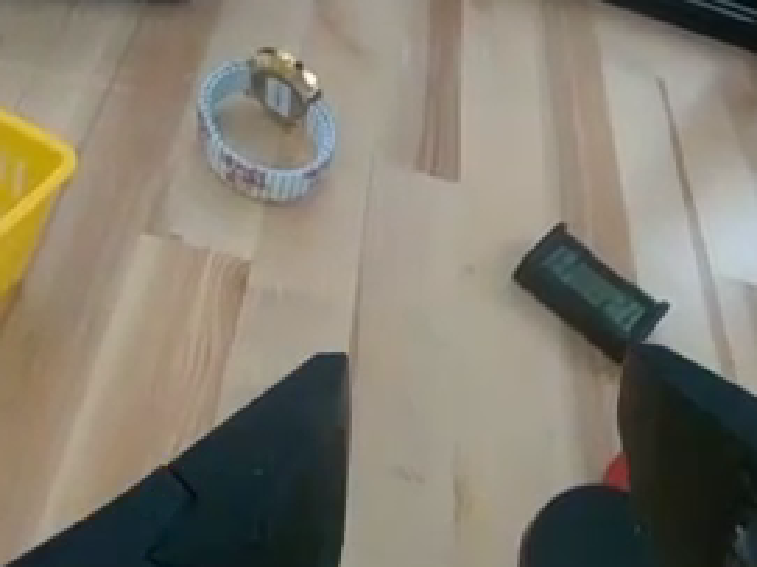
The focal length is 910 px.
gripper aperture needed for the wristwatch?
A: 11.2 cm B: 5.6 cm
B
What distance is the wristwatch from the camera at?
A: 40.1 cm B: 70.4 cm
A
